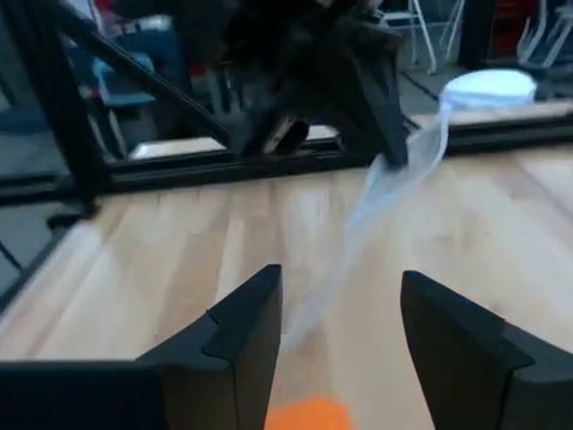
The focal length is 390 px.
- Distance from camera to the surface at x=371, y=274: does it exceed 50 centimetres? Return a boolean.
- false
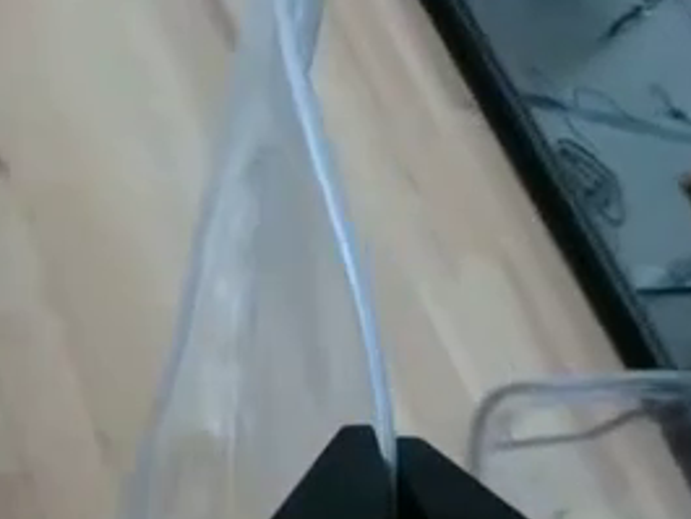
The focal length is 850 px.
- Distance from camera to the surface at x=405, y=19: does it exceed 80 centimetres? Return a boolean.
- false
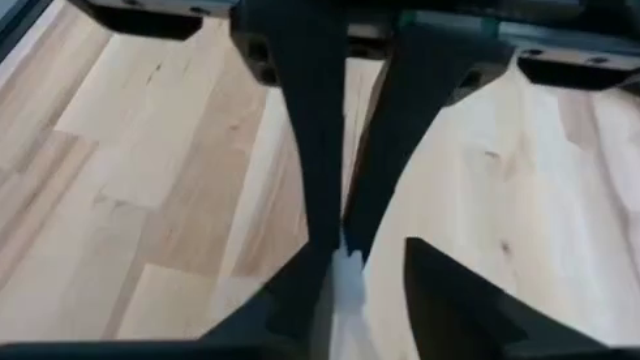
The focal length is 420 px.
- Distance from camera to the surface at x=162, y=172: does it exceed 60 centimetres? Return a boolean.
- false
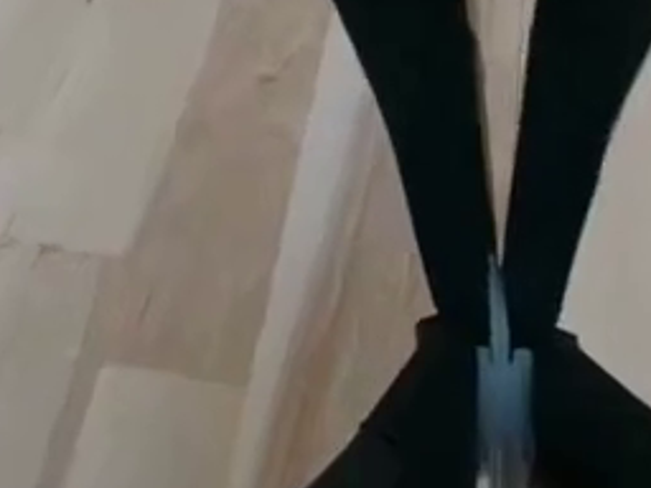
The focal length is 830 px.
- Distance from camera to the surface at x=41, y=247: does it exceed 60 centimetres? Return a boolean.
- false
